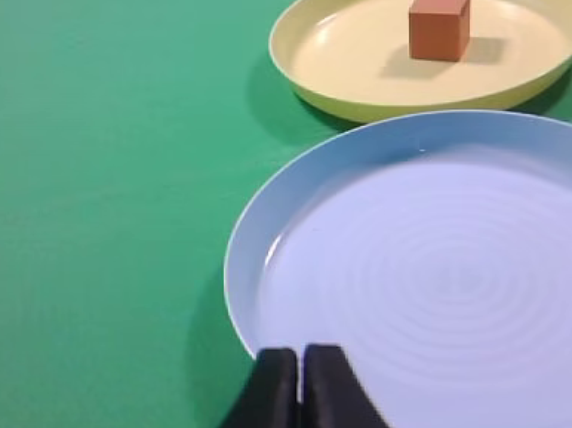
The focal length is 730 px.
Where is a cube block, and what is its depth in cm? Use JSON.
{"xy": [439, 25], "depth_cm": 45.0}
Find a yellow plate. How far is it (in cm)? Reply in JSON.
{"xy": [335, 85], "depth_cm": 46.0}
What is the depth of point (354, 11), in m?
0.527
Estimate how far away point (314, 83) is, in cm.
46.3
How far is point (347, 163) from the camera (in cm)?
37.2
